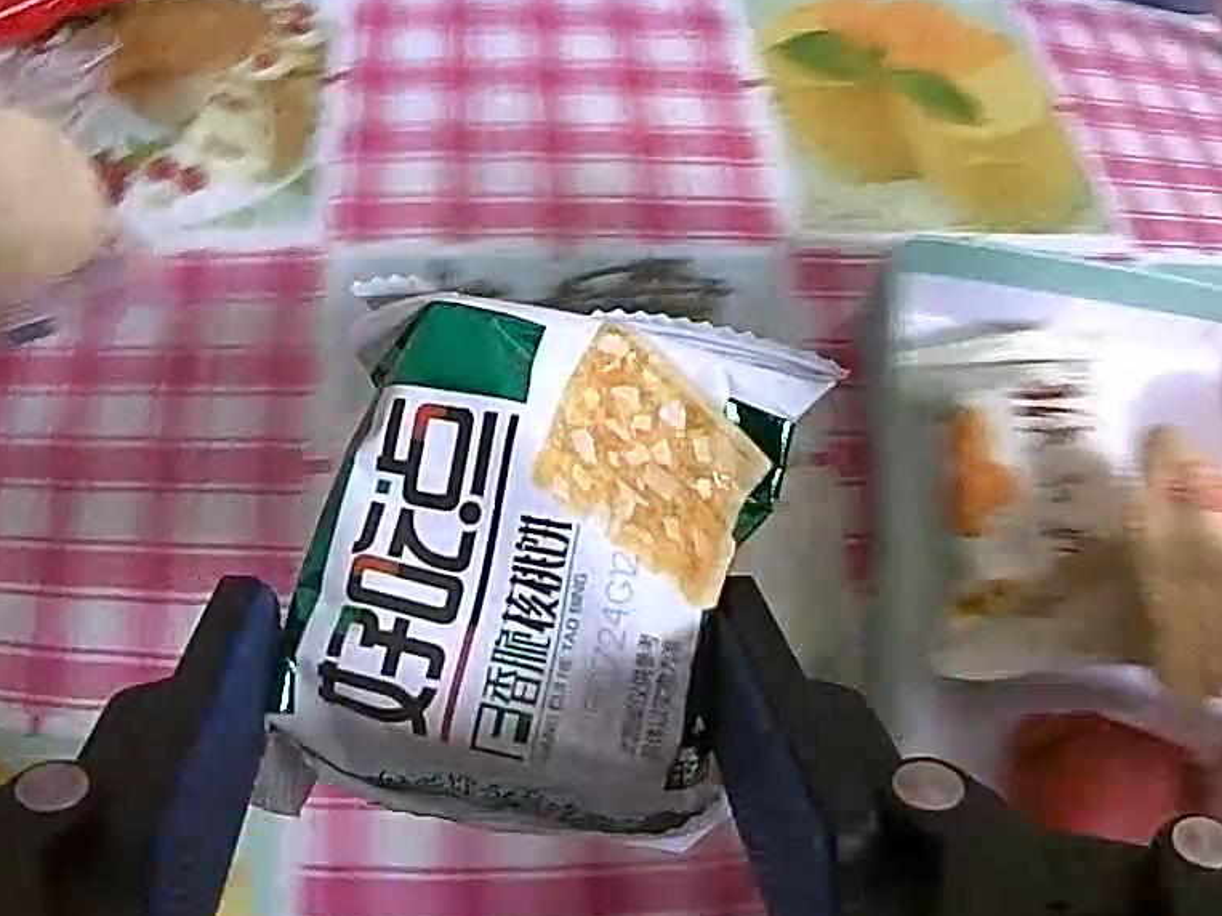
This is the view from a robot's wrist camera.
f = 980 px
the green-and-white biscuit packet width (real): 48 millimetres.
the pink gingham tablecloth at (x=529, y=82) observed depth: 289 millimetres.
